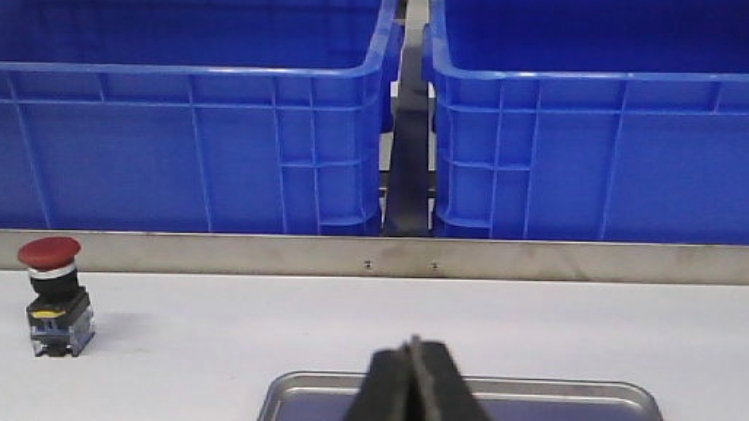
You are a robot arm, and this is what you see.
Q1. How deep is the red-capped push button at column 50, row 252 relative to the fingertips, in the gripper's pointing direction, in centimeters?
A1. 33.4 centimeters.

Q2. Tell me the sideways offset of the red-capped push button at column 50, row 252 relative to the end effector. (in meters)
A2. 0.234 meters left.

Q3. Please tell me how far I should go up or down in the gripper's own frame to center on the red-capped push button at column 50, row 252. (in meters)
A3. 0.126 meters down.

